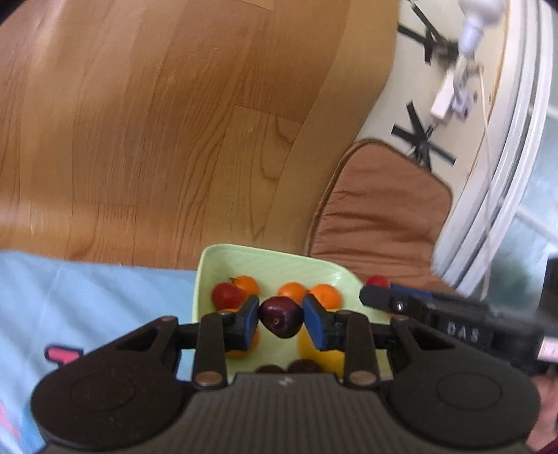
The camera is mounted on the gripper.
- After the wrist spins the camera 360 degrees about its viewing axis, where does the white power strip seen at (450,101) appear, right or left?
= right
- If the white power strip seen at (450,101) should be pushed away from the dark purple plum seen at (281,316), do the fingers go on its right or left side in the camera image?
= left
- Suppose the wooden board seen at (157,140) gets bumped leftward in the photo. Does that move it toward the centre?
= no
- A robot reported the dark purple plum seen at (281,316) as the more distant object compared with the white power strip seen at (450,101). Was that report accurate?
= no
